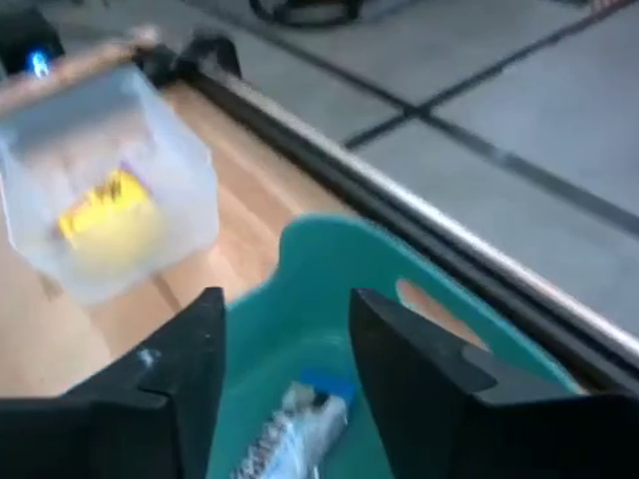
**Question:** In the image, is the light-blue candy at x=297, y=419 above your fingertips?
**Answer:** No.

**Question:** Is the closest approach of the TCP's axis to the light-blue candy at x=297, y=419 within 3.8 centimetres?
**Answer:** No.

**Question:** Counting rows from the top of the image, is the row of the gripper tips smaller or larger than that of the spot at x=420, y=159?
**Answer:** Larger.

